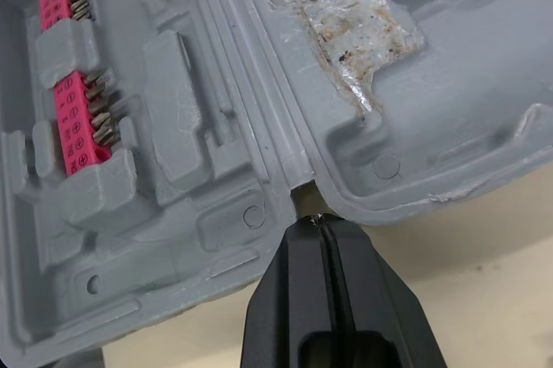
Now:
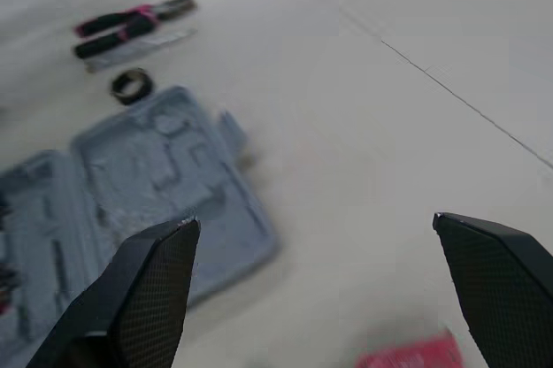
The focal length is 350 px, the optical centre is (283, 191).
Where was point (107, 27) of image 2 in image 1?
out of view
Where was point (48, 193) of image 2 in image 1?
out of view
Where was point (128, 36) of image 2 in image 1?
out of view
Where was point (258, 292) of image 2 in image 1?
out of view
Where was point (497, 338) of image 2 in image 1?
on the gripper
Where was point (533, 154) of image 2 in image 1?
out of view
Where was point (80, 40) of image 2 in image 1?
out of view
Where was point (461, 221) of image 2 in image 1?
on the gripper
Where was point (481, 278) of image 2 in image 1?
on the gripper
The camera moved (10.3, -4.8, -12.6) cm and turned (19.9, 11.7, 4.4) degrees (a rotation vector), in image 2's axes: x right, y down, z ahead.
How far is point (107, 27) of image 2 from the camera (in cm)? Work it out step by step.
Same point in image 1: out of view, so can't triangulate
Depth ≈ 45.1 cm
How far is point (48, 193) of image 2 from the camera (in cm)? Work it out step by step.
Same point in image 1: out of view, so can't triangulate
Depth ≈ 30.8 cm
